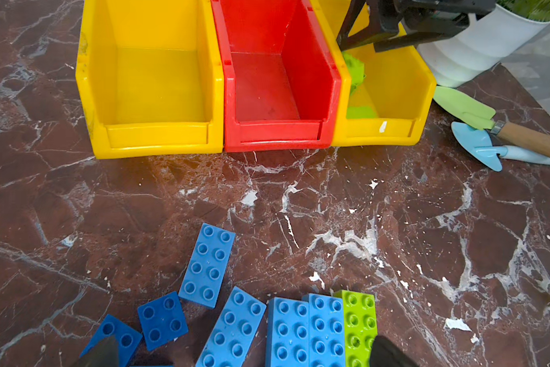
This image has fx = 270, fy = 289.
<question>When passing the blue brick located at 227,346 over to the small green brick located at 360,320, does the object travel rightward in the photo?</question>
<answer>yes</answer>
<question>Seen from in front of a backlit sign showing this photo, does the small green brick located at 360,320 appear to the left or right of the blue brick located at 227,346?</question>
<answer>right</answer>
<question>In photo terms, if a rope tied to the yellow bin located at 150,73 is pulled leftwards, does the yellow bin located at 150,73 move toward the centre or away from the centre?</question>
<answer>away from the centre</answer>
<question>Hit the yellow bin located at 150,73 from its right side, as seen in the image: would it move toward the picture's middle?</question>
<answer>no</answer>
